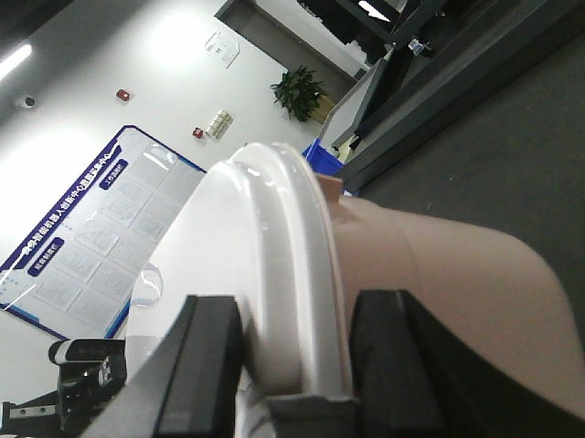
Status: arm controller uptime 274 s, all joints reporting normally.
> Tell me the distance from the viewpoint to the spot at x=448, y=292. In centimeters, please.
The range from the camera to the spot at x=448, y=292 is 16.5 centimeters.
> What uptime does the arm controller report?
274 s
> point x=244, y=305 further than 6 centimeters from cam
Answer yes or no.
yes
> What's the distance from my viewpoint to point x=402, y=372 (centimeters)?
Point x=402, y=372 lies at roughly 8.6 centimeters from the camera.
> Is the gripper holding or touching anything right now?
It seems to be at a white, rounded object
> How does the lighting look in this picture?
Bright indoor light, with a dark area at right
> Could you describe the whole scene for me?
This is a tilted indoor view with dark gripper fingers at the bottom, right by a large white, rounded object with a beige surface beside it. Behind them is a white wall with a blue-bordered notice board covered in Chinese text and panels, and a green potted plant stands further back. A dark grey area fills much of the right side.
